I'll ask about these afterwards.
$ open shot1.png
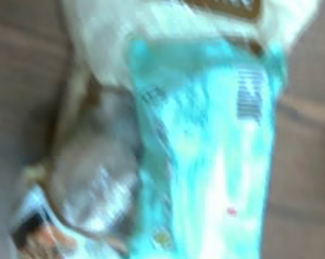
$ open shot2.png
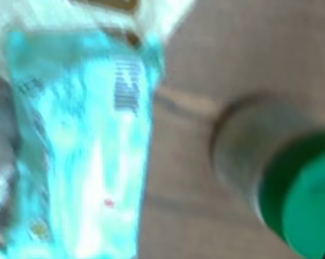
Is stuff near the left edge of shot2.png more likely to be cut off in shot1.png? no
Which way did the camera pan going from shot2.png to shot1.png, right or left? left
